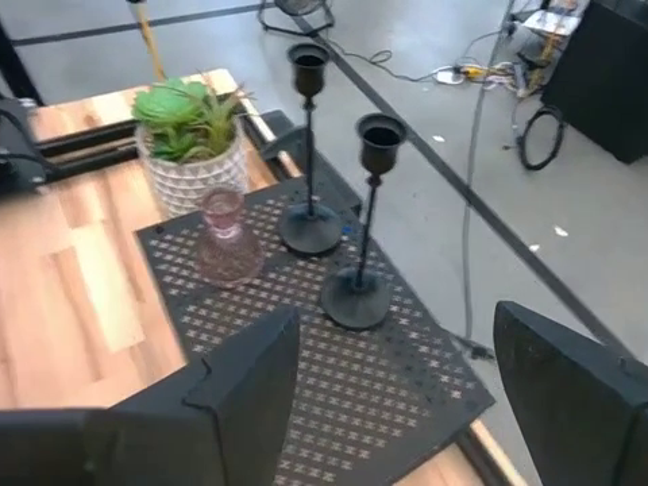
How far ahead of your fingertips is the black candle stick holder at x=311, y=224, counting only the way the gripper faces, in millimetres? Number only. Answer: 342
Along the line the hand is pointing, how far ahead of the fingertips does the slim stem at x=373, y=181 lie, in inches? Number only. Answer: 7.6
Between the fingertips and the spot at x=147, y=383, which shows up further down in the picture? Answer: The spot at x=147, y=383
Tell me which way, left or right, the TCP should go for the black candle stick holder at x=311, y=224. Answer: left
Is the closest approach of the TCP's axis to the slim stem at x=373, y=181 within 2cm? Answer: Yes
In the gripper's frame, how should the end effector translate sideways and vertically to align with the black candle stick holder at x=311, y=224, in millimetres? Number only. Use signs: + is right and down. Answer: [-62, 85]
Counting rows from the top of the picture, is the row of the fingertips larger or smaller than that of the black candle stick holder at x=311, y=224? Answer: Larger
